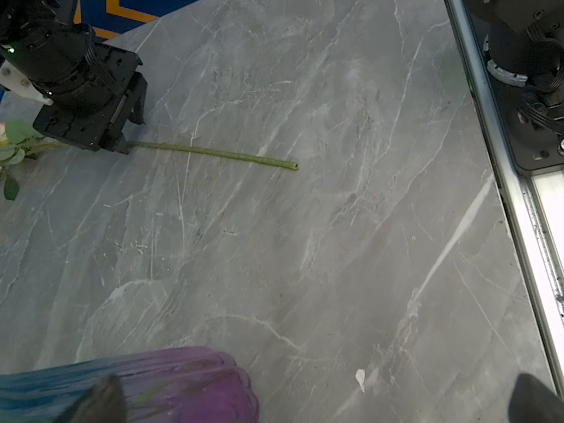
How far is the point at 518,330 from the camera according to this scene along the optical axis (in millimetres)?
257

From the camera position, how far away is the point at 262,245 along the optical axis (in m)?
0.368

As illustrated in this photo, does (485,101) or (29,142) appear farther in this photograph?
(29,142)

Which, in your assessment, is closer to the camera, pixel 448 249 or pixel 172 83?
pixel 448 249

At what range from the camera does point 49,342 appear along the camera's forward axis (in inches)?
17.54

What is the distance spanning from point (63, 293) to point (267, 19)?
0.372m

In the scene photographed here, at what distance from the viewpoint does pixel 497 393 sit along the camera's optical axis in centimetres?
25.3

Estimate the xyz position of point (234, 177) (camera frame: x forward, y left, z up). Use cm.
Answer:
(41.1, 4.7, 3.4)

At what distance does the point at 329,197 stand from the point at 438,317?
0.130m

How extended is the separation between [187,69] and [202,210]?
7.76 inches

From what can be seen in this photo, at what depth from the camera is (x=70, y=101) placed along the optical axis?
0.370 m

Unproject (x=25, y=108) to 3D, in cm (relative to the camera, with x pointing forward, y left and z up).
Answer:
(65.3, 40.0, 15.5)

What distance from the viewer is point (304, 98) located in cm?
40.5

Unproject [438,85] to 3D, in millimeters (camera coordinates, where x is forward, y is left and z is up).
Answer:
(340, -143, 107)

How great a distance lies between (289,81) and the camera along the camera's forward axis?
1.386 ft

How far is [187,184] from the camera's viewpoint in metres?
0.436

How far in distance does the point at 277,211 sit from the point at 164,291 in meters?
0.131

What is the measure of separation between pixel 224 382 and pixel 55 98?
270 millimetres

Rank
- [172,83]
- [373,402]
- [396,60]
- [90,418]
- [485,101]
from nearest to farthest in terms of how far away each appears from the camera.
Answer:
[90,418] → [373,402] → [485,101] → [396,60] → [172,83]

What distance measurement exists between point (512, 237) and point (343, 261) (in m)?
0.129

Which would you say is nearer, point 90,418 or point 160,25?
point 90,418

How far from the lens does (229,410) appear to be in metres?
0.288

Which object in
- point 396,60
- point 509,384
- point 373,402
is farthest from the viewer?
point 396,60
